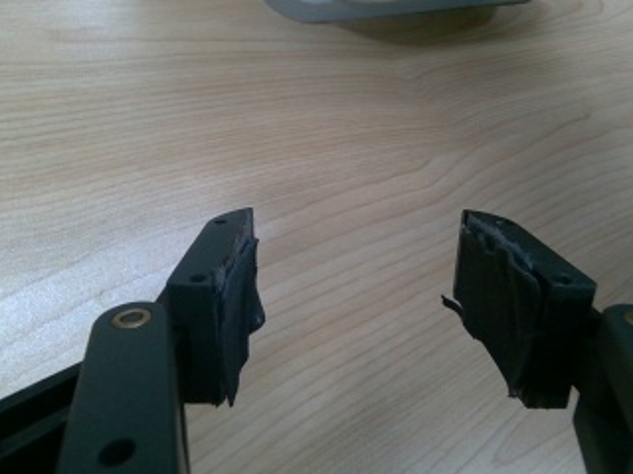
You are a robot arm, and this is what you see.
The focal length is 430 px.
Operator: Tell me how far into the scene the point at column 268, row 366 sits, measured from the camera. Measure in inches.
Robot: approx. 5.9 in
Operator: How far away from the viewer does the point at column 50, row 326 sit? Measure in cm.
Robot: approx. 12.9 cm
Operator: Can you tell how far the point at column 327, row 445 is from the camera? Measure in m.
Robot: approx. 0.147 m
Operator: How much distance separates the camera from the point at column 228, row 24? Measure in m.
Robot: approx. 0.202 m
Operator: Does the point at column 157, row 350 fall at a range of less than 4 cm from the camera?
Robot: no
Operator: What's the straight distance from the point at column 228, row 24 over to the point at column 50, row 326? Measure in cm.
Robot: approx. 15.3 cm
